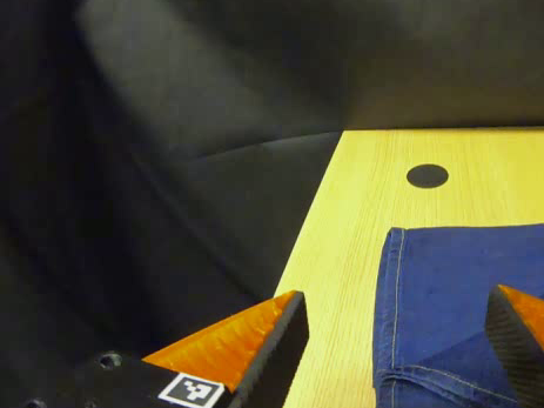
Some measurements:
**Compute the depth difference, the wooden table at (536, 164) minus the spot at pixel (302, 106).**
-16.2 centimeters.

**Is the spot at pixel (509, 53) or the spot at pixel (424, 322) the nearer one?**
The spot at pixel (424, 322).

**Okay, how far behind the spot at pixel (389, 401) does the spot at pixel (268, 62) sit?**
29.1 centimeters.

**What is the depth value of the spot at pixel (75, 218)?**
48.8 centimeters.

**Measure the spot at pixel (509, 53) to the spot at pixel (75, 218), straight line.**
65.0 centimeters.

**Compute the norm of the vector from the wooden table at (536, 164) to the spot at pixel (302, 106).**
35.4 centimeters.

